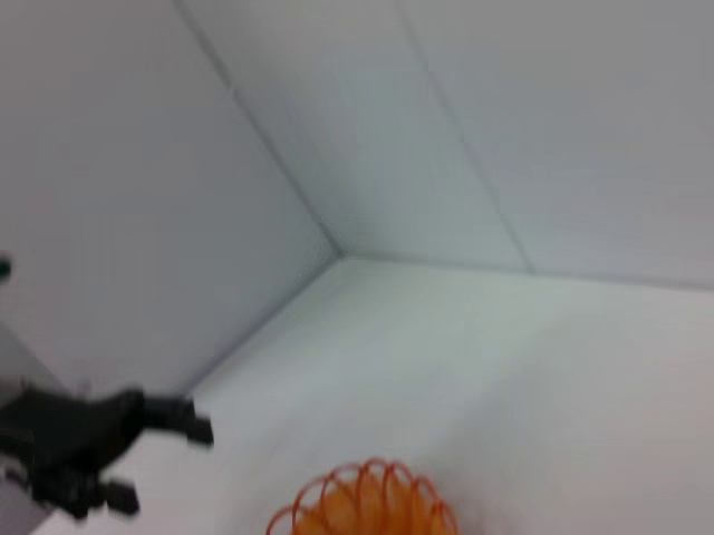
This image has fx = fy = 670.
Prompt: What distance separates the point at (215, 385) from the camera? I need it in cm.
Response: Close to 101.6 centimetres.

Prompt: nearer the camera? the point at (457, 498) or the point at (457, 388)
Response: It looks like the point at (457, 498) is nearer.

Prompt: Depth-wise, how much farther is the point at (189, 473) than the point at (349, 474)? I need it in cm.
Response: The point at (189, 473) sits 18.7 centimetres further back.

Prompt: does the point at (228, 26) sit closer to the lens than the point at (482, 450) does
Response: no

